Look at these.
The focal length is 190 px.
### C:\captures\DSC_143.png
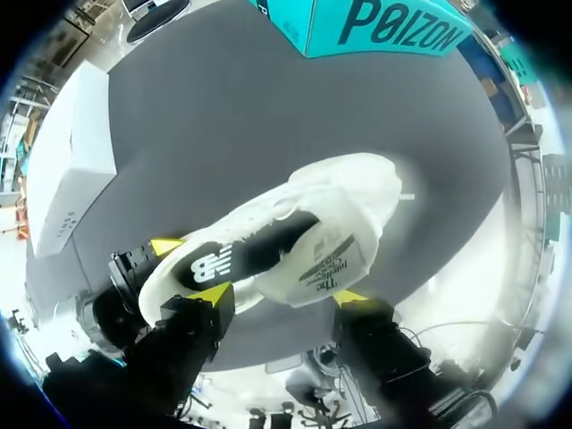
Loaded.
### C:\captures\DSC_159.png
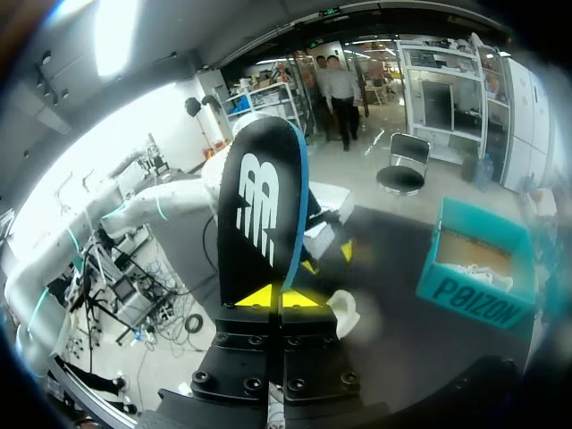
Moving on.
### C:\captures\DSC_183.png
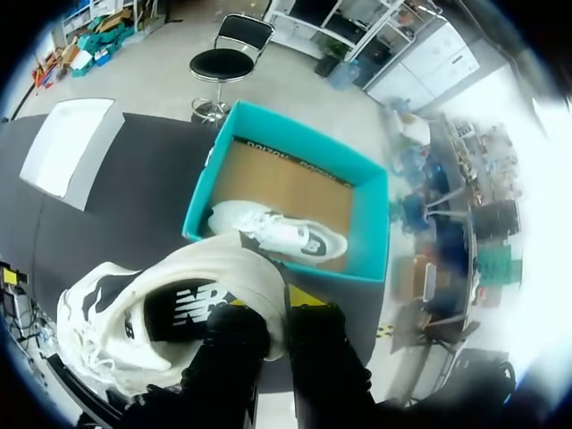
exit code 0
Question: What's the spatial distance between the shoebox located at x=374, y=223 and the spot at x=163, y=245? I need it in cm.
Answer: 51.1

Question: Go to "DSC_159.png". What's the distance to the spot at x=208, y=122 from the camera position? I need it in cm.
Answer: 433.2

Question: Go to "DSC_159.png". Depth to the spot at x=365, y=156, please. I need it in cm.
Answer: 266.3

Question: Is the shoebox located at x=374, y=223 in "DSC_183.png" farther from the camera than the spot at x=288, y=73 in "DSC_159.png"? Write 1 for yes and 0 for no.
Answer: 0

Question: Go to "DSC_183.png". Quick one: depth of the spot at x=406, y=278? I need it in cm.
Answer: 147.9

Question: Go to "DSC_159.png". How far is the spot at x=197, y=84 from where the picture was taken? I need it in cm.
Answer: 373.1

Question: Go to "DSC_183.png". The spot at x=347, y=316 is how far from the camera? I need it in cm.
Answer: 48.0

